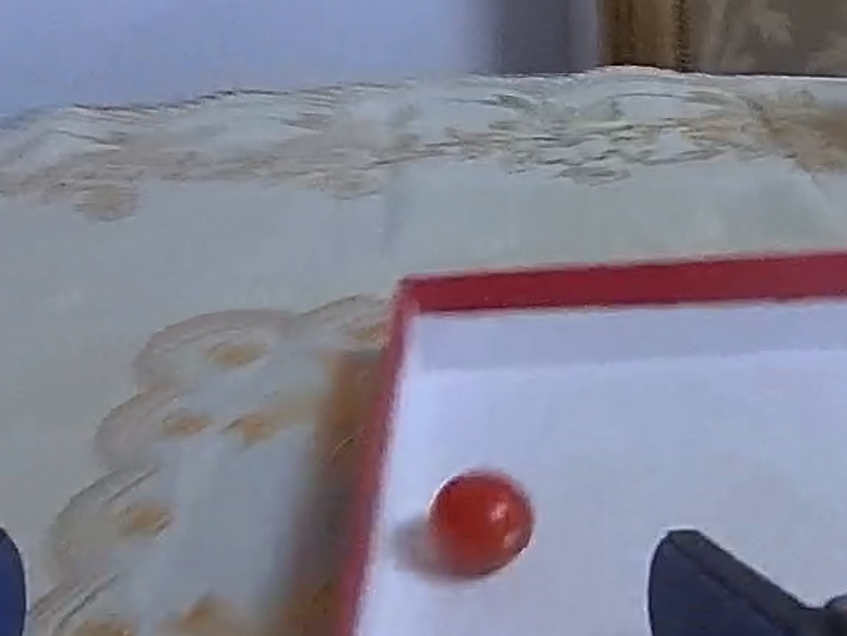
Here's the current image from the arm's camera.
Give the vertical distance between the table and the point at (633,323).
16 mm
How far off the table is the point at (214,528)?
0 mm
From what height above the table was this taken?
194 mm
